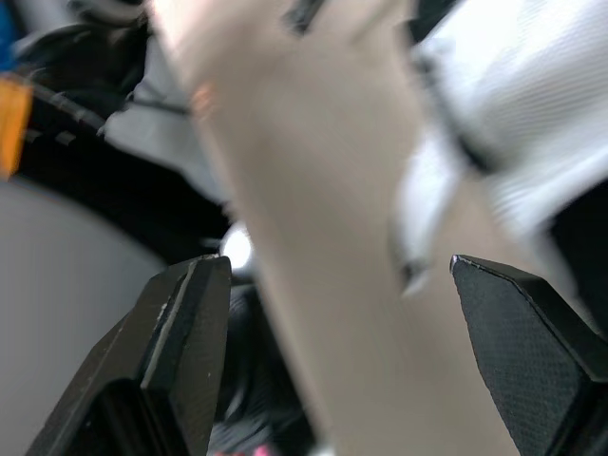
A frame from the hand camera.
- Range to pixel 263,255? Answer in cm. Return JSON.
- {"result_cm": 21.8}
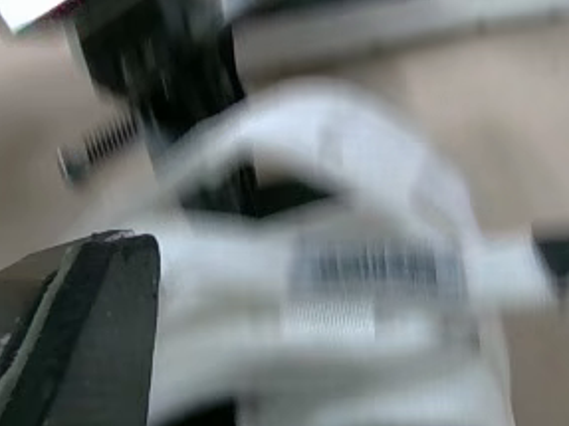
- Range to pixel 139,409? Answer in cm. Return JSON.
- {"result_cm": 8.7}
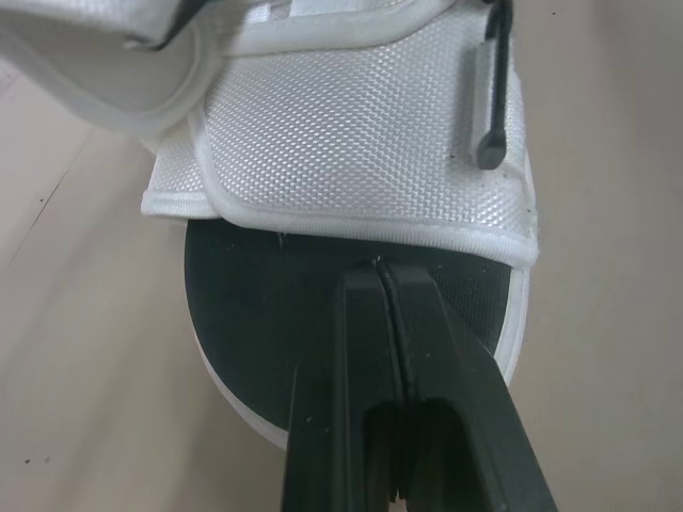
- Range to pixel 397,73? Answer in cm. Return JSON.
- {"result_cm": 9.2}
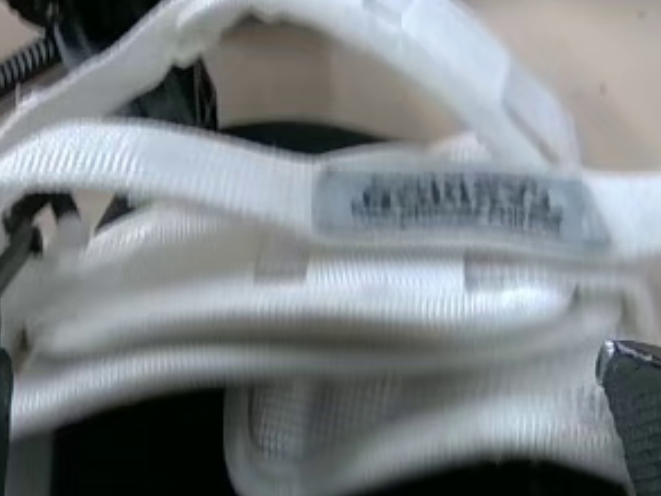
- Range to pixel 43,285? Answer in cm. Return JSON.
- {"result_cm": 13.1}
